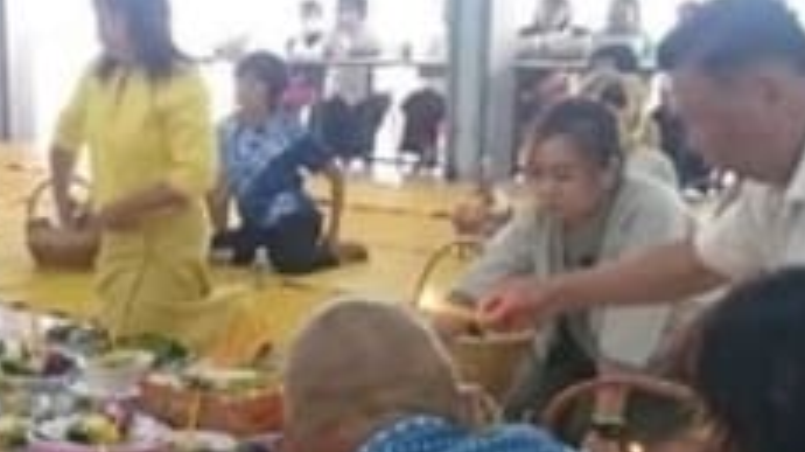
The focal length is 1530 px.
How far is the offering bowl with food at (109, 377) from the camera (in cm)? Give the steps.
Opposite edges: (79, 372), (151, 372)
True size ~ 17.7 cm
Size in the image = 151 - 79 = 72 px
Depth = focal length * true size / size in the image = 1530 * 17.7 / 72 = 376.1 cm
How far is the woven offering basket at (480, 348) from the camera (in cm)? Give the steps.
Opposite edges: (431, 249), (521, 385)
True size ~ 37.3 cm
Size in the image = sqrt((521 - 431)**2 + (385 - 249)**2) = 163 px
Depth = focal length * true size / size in the image = 1530 * 37.3 / 163 = 350.1 cm
